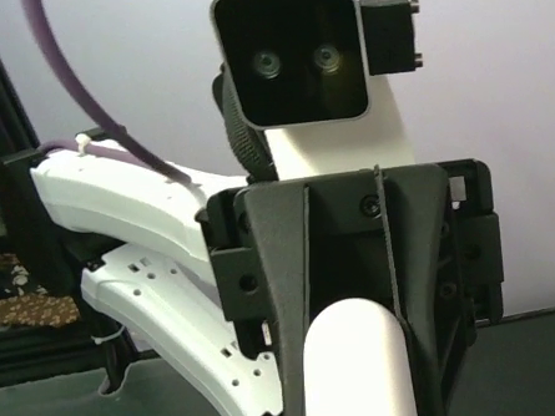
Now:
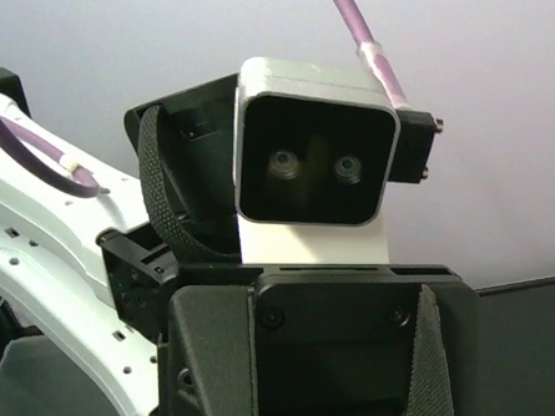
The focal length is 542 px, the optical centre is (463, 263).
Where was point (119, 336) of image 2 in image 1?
[226, 353]
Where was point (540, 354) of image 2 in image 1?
out of view
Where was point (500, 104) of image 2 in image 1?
out of view
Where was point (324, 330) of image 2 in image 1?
moved
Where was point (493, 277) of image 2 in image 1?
out of view
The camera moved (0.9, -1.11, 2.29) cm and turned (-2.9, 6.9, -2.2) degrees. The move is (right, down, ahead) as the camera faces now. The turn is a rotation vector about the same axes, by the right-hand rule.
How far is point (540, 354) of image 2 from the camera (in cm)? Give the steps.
In image 1: out of view, so can't triangulate
Depth by eye: about 68.0 cm
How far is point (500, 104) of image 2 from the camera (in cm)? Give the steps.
In image 1: out of view, so can't triangulate
Depth by eye: about 68.4 cm
